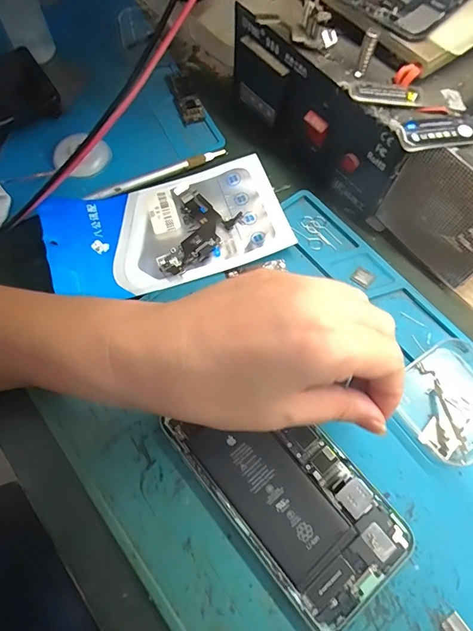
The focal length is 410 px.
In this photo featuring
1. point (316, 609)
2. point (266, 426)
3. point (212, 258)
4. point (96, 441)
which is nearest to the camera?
point (266, 426)

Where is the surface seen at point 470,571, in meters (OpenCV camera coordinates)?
(0.128, 0.140, 0.222)

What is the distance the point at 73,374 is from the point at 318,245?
0.199 m

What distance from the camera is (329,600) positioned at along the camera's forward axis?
212 millimetres

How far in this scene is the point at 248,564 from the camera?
0.221 m

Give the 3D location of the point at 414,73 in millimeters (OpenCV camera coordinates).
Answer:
(107, -144, 242)

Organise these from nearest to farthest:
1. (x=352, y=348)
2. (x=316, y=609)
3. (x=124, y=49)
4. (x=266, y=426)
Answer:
(x=352, y=348) < (x=266, y=426) < (x=316, y=609) < (x=124, y=49)

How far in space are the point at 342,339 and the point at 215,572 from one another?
0.495 feet

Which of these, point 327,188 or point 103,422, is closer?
point 103,422

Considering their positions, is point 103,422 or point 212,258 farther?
point 212,258

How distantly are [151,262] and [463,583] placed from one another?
0.267 meters

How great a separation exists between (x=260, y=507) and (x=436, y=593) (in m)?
0.103

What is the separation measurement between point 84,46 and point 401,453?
45.8cm

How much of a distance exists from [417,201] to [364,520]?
20.0cm

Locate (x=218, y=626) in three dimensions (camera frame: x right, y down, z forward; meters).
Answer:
(-0.009, 0.161, 0.210)

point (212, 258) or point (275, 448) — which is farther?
point (212, 258)

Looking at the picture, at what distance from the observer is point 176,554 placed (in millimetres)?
223

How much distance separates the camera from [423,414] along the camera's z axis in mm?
253

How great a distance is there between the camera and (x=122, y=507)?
0.753 ft

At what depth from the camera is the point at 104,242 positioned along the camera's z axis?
0.295 m

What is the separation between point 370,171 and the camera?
27.5 centimetres

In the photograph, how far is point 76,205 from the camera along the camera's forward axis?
11.54 inches

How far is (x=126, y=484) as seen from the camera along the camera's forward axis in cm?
23.4
